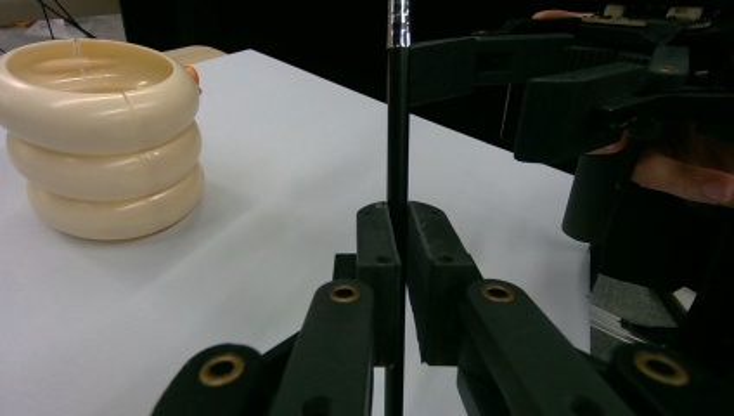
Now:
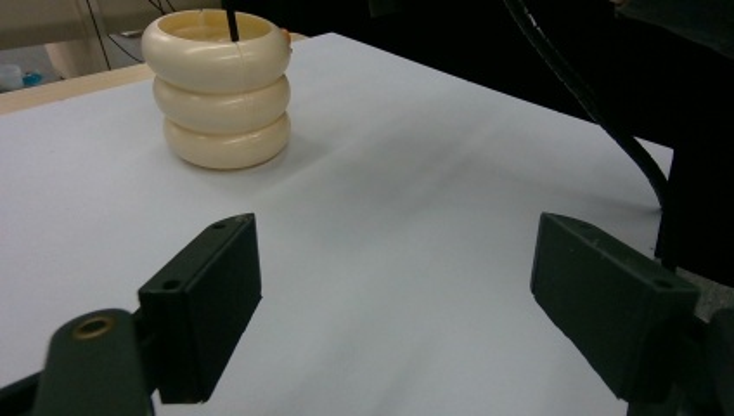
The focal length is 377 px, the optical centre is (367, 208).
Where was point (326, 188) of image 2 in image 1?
[250, 254]
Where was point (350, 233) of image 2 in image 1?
[282, 314]
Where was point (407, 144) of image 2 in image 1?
[341, 189]
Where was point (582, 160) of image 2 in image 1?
[515, 198]
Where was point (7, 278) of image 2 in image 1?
out of view
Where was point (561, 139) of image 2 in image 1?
[494, 174]
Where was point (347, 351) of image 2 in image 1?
out of view
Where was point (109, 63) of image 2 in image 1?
out of view
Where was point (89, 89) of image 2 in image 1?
out of view
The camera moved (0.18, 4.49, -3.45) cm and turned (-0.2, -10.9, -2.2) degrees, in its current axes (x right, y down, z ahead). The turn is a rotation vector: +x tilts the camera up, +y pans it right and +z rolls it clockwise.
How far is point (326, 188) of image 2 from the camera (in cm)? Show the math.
Match in image 1: (250, 254)
Lens distortion: small
With the camera's turn undone = (250, 254) rotated by (0.2, 10.9, 2.2) degrees = (324, 248)
Shift in y = 248 − 188 = 60 px
Pixels from centre = 248 − 208 = 40 px
Depth = (focal length × move down − pixels from centre × move ahead) ÷ shift = (377 × 4.49 − 40 × (-3.45)) ÷ 60 = (1692.73 − (-138)) ÷ 60 = 1830.73 ÷ 60 = 30.5 cm
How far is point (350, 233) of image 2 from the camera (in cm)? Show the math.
Match in image 1: (282, 314)
Lens distortion: small
With the camera's turn undone = (282, 314) rotated by (0.2, 10.9, 2.2) degrees = (351, 308)
Shift in y = 308 − 233 = 75 px
Pixels from centre = 308 − 208 = 100 px
Depth = (focal length × move down − pixels from centre × move ahead) ÷ shift = (377 × 4.49 − 100 × (-3.45)) ÷ 75 = (1692.73 − (-345)) ÷ 75 = 2037.73 ÷ 75 = 27.2 cm
